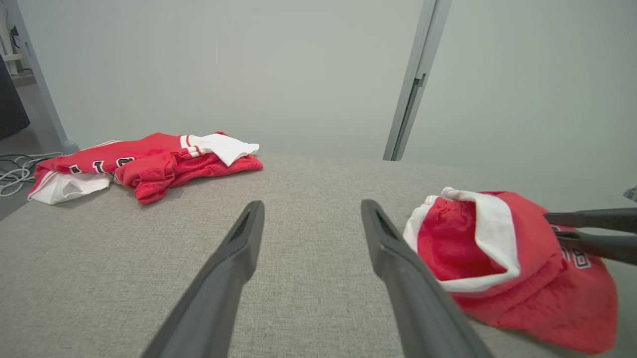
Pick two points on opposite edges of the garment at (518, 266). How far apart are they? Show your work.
Actual span: about 9.5 cm
Edges: (489, 324), (544, 219)
Span in pixels = sqrt((544 - 489)^2 + (324 - 219)^2) = 119 px
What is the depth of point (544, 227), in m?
0.185
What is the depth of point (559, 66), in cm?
65.3
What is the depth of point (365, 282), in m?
0.217
